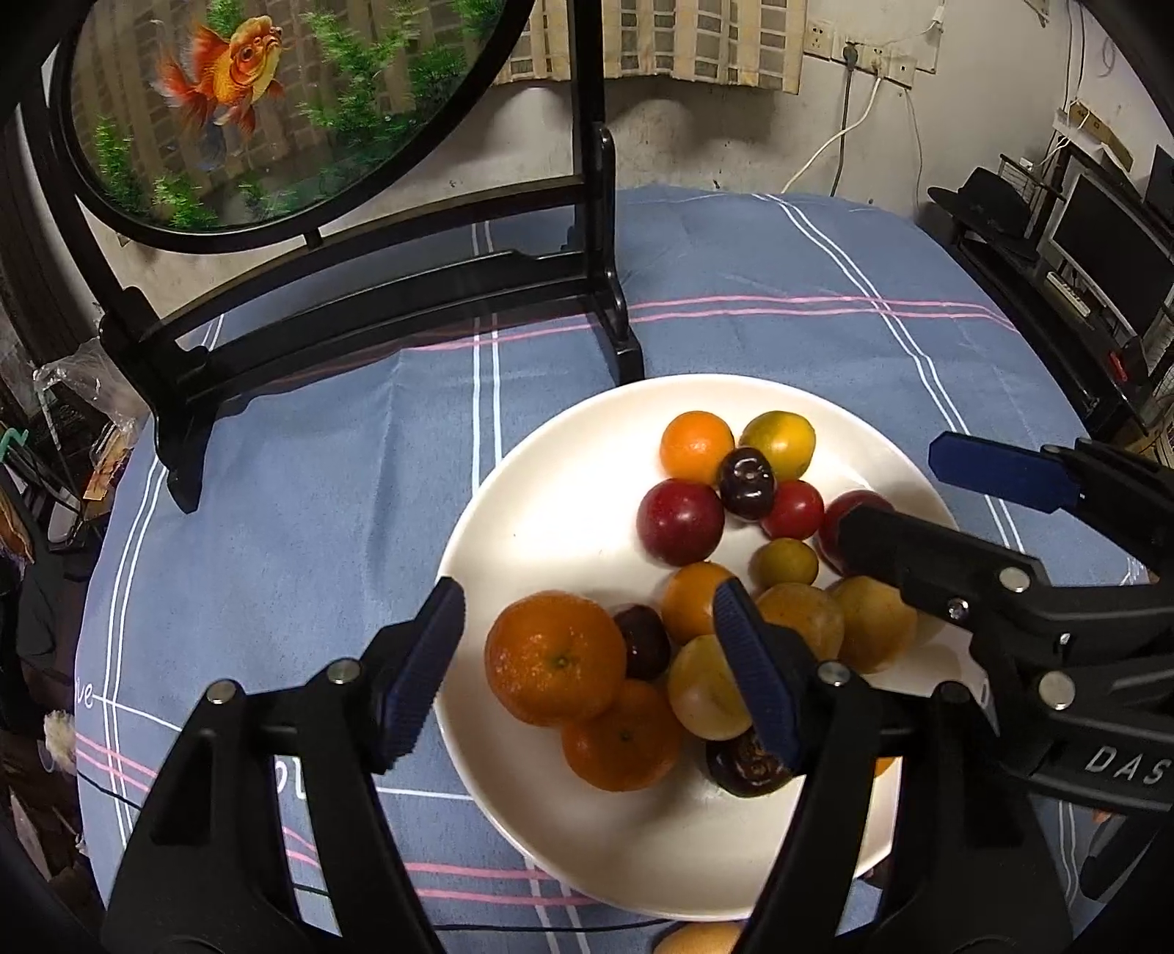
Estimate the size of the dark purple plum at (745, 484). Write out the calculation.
Real size ~ 3.0 cm
Edges: (738, 516), (755, 449)
Size in the image = sqrt((755 - 738)**2 + (516 - 449)**2) = 69 px
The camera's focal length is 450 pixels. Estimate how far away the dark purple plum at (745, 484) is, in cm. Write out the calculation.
Distance from the camera = focal length * real size / size in the image = 450 * 3.0 / 69 = 19.6 cm
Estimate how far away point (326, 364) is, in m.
0.297
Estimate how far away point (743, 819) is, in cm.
13.5
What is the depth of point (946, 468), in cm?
12.0
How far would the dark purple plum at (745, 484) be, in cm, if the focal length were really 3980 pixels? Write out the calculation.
Distance from the camera = focal length * real size / size in the image = 3980 * 3.0 / 69 = 173.0 cm
